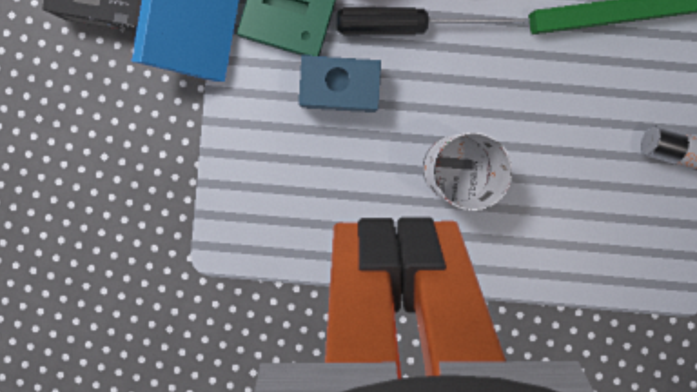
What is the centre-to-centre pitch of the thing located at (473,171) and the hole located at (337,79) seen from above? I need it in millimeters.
123 mm
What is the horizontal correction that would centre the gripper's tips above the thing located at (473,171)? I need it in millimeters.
85 mm
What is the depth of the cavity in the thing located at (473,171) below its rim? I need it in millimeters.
53 mm
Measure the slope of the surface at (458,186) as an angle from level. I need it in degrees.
0°
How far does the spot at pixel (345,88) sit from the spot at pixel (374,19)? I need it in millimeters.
61 mm
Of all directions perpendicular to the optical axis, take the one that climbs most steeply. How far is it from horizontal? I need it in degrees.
5°
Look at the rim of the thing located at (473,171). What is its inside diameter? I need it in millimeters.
56 mm
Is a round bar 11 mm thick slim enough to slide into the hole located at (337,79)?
yes
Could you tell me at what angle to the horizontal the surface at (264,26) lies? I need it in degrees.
0°
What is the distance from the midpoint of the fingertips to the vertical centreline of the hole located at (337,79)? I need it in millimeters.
79 mm
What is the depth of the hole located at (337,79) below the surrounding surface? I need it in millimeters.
13 mm
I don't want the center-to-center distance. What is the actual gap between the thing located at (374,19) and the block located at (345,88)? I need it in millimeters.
23 mm
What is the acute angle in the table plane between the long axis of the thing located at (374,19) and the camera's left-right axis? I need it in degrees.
0°
